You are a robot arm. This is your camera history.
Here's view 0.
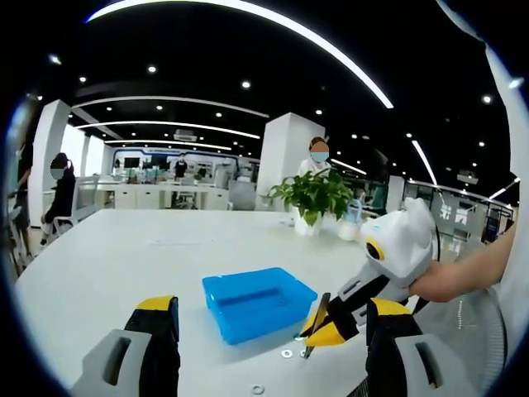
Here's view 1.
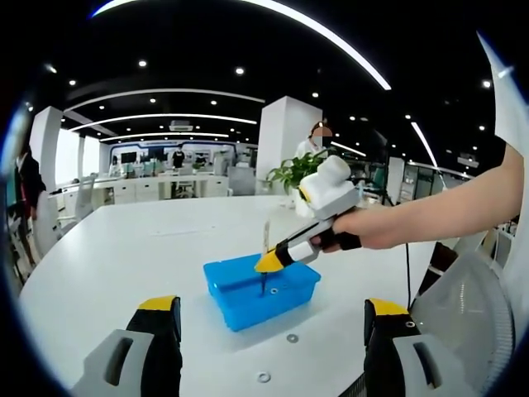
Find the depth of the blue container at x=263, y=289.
Approximately 29.9 centimetres.
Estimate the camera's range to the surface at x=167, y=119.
Approximately 374.1 centimetres.
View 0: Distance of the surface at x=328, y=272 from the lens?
Approximately 47.3 centimetres.
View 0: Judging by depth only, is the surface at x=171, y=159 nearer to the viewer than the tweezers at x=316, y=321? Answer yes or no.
No.
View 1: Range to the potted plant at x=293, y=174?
Approximately 77.2 centimetres.
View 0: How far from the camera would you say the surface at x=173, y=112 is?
Approximately 320.0 centimetres.
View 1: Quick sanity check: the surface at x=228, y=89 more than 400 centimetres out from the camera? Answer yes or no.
No.
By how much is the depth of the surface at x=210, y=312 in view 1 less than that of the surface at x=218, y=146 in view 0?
441.8 centimetres.
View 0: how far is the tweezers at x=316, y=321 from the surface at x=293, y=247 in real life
Approximately 47.3 centimetres.
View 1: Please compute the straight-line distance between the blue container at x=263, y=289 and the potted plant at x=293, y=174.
Approximately 58.4 centimetres.
